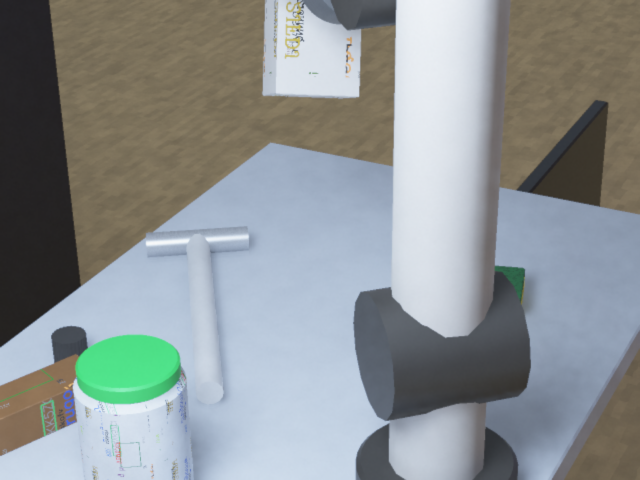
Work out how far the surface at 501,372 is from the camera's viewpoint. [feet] Estimated at 3.4 ft.
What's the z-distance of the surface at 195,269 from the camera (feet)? 4.7 ft from the camera.
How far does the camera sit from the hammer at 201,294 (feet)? The depth is 4.6 ft.
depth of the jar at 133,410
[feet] Estimated at 3.5 ft.
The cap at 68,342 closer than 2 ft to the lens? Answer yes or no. no
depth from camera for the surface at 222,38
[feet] Maybe 14.8 ft.
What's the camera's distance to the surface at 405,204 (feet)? It's about 3.3 ft away.
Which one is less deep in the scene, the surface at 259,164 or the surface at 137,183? The surface at 259,164 is nearer.
